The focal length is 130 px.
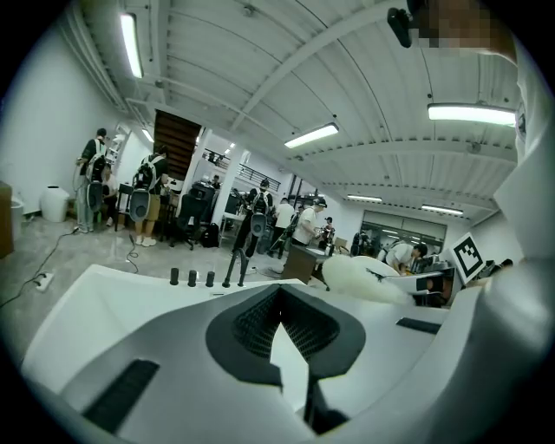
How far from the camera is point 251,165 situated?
5.031 m

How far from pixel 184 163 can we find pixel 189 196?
2.035 m

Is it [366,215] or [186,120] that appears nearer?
[186,120]

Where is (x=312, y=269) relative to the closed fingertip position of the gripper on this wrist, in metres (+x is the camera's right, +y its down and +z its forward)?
(0.395, 0.500, 1.358)

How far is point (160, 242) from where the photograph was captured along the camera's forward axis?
1.869 metres

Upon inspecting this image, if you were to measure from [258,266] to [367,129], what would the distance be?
3048 millimetres

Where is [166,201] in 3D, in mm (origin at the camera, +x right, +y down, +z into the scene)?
(-1916, -359, 1843)

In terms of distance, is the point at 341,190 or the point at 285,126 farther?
the point at 341,190

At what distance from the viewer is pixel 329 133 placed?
1643mm

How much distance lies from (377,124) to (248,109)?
204.1cm

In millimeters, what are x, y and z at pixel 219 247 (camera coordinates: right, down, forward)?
(-1317, 567, 2777)

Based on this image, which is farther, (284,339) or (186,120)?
(186,120)

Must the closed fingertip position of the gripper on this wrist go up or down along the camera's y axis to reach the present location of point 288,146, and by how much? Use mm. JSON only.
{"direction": "up", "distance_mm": 1568}

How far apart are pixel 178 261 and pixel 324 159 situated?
3.375m

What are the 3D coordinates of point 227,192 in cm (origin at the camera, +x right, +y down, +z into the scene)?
(-117.2, -70.3, 287.4)

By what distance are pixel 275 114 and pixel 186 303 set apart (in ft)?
9.006

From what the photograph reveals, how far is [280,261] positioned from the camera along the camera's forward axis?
3.150 metres

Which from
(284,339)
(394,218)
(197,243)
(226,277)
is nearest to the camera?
(284,339)

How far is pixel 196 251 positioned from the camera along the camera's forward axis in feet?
7.065

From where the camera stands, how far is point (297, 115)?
1.820 meters

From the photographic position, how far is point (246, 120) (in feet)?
7.375

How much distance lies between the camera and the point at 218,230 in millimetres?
2816

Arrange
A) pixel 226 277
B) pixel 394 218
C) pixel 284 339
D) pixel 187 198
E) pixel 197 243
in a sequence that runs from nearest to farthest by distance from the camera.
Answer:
1. pixel 284 339
2. pixel 226 277
3. pixel 187 198
4. pixel 197 243
5. pixel 394 218

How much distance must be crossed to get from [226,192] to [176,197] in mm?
1159

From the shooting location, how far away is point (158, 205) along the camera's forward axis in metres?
1.641

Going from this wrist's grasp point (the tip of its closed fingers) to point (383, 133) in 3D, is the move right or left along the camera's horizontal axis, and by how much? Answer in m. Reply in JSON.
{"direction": "right", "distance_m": 1.616}

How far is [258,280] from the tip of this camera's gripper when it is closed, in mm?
2073
